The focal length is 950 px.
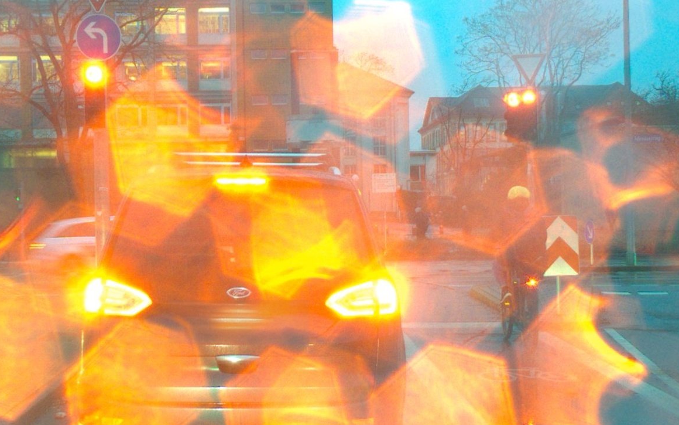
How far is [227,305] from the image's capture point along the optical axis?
468 centimetres

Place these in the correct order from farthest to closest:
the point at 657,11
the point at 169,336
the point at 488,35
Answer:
the point at 488,35 > the point at 657,11 > the point at 169,336

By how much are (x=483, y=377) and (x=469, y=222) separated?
1.96m

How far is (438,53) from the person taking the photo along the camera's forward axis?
15823 mm

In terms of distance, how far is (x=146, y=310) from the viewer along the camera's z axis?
466 cm

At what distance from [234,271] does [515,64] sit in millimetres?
11769

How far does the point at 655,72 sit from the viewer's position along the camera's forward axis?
12.3 meters

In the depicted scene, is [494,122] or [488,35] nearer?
[494,122]

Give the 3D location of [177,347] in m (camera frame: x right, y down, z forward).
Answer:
(-0.79, 0.62, 4.58)

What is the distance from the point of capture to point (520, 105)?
12.6m

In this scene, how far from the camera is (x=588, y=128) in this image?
1247 cm

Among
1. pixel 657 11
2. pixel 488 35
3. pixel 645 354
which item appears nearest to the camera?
pixel 645 354

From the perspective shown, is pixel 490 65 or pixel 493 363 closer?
pixel 493 363

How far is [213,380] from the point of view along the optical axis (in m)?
4.61

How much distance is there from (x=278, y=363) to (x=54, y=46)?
8.85 m

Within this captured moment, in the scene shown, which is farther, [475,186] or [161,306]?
[475,186]

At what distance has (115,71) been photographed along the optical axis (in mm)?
12474

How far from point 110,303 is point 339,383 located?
1.21 metres

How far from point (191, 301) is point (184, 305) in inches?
1.6

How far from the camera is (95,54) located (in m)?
12.4

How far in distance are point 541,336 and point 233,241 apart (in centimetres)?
641

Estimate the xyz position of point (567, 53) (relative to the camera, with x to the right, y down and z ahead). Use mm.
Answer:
(3688, -2458, 15409)

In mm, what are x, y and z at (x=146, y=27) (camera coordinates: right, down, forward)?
(-2587, -2356, 12587)
